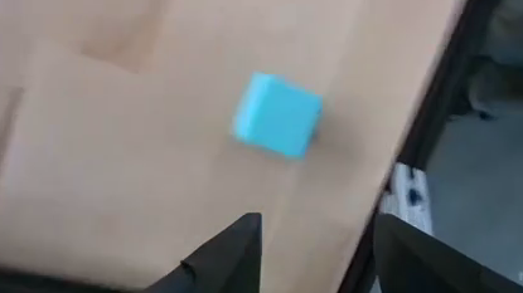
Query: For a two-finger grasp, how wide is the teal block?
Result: 40 mm.
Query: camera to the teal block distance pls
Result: 196 mm.
